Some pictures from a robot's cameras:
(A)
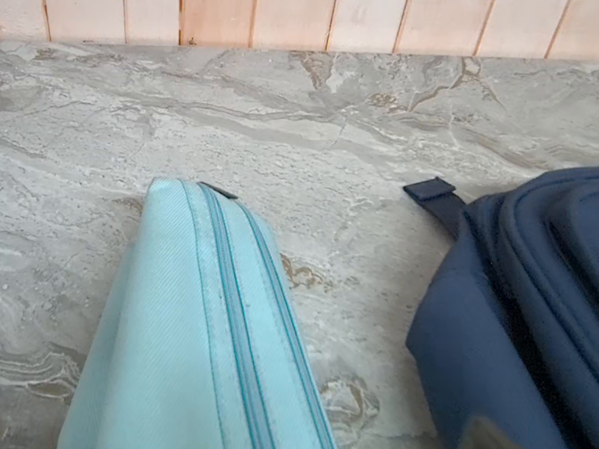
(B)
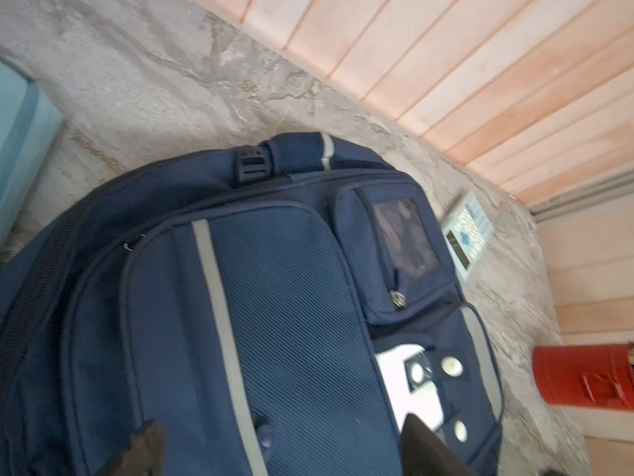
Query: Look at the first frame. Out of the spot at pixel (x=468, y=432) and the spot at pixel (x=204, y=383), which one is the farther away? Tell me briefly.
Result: My answer is the spot at pixel (x=204, y=383).
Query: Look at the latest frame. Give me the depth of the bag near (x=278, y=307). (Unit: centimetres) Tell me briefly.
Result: 20 centimeters.
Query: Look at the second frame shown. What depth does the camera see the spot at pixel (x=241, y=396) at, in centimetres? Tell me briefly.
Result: Looks like 17 centimeters.
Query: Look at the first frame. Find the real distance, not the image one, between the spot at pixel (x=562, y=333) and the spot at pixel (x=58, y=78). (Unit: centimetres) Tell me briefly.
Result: It's about 33 centimeters.
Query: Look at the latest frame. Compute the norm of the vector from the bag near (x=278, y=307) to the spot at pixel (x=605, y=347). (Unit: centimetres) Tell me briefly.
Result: Somewhere around 56 centimeters.
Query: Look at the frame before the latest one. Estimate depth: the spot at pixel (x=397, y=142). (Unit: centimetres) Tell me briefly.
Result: Close to 37 centimeters.
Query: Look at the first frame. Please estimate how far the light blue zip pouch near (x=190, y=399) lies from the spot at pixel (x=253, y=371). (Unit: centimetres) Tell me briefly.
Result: approx 2 centimeters
